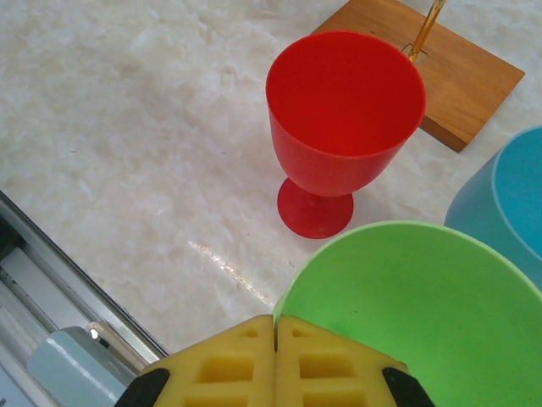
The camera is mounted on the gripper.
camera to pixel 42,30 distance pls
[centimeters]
42.0 cm
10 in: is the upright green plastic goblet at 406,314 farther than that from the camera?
No
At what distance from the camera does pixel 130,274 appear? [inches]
12.1 in
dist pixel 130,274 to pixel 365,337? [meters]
0.234 m
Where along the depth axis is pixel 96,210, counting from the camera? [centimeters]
33.0 cm
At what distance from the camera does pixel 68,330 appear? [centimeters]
23.4 cm
